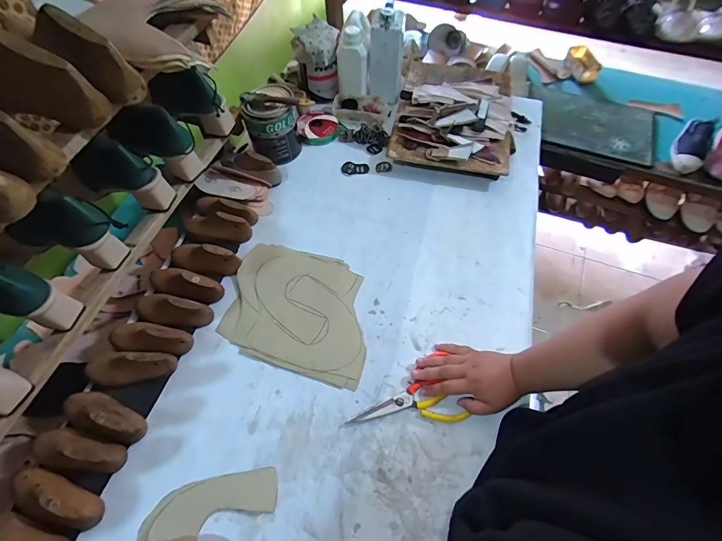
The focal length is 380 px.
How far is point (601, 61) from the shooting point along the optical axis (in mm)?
1222

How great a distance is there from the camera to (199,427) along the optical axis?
590 mm

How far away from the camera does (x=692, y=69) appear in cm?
112.5

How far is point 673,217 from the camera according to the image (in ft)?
4.05

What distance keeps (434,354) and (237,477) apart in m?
0.35

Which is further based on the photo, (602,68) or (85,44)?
(602,68)

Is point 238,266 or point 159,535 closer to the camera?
point 159,535

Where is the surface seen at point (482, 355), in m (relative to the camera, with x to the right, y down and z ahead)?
(0.197, 0.138, 0.620)

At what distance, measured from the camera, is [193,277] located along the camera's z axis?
2.162 ft

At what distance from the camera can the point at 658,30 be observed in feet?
2.89

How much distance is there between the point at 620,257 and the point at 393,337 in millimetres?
1521

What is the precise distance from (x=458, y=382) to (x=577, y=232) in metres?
1.36

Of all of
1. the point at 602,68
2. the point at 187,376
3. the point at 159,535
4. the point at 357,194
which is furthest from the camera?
the point at 602,68

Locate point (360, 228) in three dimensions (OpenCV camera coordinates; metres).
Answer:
(-0.001, -0.086, 0.771)

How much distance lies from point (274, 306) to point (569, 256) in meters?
1.41

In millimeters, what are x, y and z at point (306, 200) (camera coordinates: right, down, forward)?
(-117, -150, 815)

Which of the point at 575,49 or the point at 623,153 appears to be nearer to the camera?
the point at 623,153

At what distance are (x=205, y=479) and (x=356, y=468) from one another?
0.22m

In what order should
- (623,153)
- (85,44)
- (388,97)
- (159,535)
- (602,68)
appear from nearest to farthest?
(85,44), (159,535), (388,97), (623,153), (602,68)

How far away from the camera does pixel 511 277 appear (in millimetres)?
714

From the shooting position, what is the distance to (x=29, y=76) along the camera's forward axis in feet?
1.43

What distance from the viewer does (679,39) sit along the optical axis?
2.913 feet

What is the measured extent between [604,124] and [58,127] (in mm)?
1303
